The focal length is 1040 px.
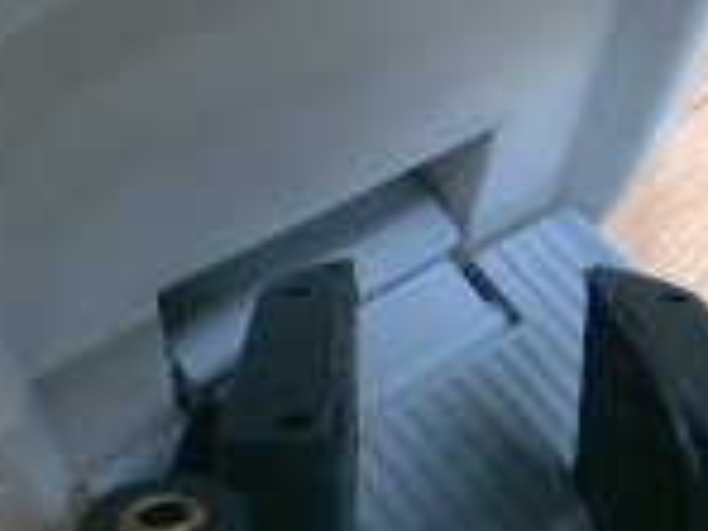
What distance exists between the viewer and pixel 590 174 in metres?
0.123

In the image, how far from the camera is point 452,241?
0.381 feet

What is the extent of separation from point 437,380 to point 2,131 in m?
0.053

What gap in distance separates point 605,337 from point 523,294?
0.023 meters

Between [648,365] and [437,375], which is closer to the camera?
[648,365]

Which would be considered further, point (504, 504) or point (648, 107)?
point (648, 107)

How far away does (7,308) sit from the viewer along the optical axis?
0.081 metres

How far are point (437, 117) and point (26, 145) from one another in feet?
0.147

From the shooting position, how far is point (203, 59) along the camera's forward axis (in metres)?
0.071

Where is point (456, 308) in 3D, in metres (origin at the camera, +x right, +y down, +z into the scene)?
(0.011, 0.005, 0.112)

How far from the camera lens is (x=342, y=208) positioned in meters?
0.120

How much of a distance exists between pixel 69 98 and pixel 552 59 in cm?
5.7

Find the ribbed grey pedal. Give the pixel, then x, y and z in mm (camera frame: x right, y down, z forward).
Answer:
(456,466), at (10, 19, 99)

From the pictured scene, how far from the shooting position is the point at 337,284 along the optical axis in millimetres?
95

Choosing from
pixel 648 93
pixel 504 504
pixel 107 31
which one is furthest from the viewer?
pixel 648 93

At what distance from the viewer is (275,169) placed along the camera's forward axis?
9.0 cm

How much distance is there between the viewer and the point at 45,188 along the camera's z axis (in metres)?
0.073

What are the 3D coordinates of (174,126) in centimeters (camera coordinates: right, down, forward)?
(-1.3, -1.0, 7.6)
